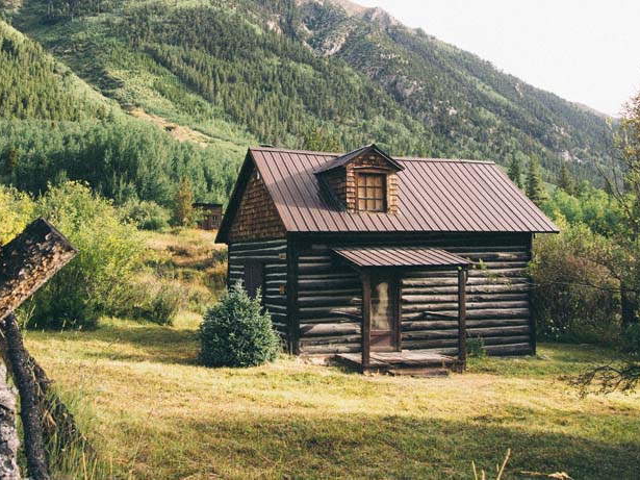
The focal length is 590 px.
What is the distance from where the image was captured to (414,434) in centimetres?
819

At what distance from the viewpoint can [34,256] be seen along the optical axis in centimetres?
323

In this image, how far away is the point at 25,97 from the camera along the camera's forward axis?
74.0m

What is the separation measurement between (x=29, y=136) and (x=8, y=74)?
27697 mm

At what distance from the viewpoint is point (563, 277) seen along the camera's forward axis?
1963cm

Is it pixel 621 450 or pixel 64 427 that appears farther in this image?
pixel 621 450

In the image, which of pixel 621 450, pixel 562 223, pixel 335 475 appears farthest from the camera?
pixel 562 223

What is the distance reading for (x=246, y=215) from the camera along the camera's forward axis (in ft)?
58.8

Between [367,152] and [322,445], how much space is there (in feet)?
33.2

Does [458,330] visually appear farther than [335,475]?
Yes

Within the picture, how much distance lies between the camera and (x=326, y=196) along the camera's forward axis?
1644 centimetres

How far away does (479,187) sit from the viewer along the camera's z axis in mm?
18926

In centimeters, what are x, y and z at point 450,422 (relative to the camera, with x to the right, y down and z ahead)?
(200, 280, 911)

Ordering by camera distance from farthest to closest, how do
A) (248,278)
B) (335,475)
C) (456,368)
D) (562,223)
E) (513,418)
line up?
(562,223) > (248,278) > (456,368) > (513,418) > (335,475)

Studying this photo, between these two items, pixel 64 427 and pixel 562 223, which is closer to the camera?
pixel 64 427

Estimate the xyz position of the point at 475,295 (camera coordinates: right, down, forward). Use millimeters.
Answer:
(4488, 1596, 17154)

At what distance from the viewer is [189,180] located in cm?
5326

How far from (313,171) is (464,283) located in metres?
5.47

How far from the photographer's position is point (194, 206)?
164ft

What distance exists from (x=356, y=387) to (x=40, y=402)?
7612mm

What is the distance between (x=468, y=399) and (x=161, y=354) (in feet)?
24.1

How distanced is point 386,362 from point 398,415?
485 cm

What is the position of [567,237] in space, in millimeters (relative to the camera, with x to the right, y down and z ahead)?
(10124, -86, 24256)
